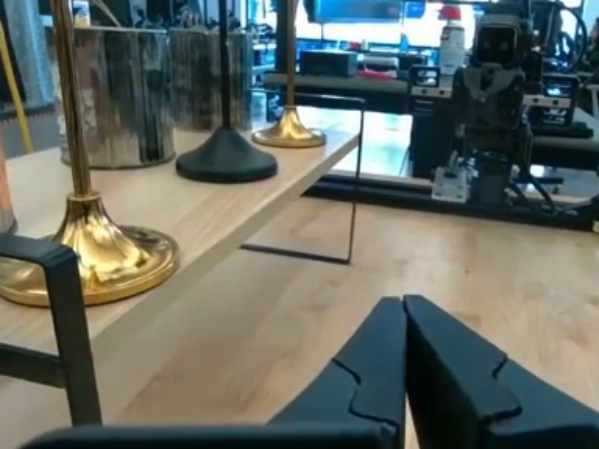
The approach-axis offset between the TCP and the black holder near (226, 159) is 8.9 inches.
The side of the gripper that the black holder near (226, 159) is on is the left.
